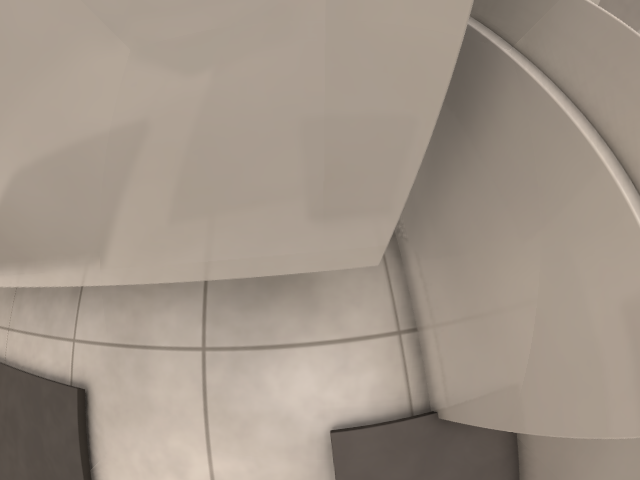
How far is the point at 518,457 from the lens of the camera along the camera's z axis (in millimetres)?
259

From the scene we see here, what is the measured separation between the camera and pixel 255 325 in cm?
40.5

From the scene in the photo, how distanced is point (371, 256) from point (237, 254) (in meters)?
0.111

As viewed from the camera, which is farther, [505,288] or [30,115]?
[505,288]

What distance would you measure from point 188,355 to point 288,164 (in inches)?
14.90

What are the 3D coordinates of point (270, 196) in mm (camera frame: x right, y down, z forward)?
(-27, -24, 152)

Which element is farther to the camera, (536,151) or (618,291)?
(536,151)

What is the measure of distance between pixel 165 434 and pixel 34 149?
1.390ft

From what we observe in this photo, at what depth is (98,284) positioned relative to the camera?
238 millimetres

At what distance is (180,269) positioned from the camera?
22.2 centimetres

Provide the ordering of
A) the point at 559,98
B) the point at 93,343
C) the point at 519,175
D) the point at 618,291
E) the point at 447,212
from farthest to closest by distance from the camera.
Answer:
the point at 93,343, the point at 447,212, the point at 519,175, the point at 559,98, the point at 618,291

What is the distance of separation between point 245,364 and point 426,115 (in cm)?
39.0

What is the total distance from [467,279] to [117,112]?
0.981ft

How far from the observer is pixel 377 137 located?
0.121m

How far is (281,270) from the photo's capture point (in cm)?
24.3

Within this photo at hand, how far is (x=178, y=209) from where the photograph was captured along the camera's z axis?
0.495ft

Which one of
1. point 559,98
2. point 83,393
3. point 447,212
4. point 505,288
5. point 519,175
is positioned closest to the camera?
point 559,98

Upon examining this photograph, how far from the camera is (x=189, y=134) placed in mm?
107

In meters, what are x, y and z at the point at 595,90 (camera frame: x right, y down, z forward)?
(0.163, -0.089, 0.090)

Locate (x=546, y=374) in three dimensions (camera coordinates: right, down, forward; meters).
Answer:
(0.158, 0.094, 0.134)

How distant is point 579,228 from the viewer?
0.369 feet

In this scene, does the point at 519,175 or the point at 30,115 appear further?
the point at 519,175

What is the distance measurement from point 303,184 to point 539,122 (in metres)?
0.159
